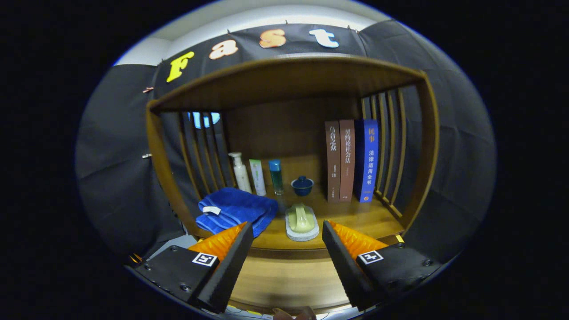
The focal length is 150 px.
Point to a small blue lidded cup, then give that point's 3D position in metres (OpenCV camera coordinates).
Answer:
[302,185], at (0.046, 0.069, 0.455)

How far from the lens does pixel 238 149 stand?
563mm

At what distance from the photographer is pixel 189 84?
154mm

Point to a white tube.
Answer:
(257, 177)

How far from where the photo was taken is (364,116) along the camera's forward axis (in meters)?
0.44

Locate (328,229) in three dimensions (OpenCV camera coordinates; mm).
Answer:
(38, 68, 120)

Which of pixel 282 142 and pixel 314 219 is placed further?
pixel 282 142

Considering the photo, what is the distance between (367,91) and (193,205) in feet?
4.64

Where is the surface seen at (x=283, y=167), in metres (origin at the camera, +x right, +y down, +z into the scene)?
(-0.017, 0.005, 0.567)

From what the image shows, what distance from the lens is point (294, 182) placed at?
0.48 m

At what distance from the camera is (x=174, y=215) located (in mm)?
974

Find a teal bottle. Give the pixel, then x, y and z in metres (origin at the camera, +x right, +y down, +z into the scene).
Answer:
[276, 176], at (-0.038, 0.038, 0.481)

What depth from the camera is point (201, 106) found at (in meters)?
0.32

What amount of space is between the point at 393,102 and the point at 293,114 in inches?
13.49

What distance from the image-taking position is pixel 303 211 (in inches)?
12.05

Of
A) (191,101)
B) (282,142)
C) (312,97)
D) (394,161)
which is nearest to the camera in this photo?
(191,101)

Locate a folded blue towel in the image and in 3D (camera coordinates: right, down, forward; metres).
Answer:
(235,211), at (-0.124, 0.124, 0.317)

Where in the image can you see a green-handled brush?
[302, 221]

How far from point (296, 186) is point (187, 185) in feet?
3.31

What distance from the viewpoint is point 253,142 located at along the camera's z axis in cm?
54.6

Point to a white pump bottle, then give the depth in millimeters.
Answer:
[240,172], 483 millimeters

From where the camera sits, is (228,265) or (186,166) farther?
(186,166)

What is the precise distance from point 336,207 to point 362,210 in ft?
0.25
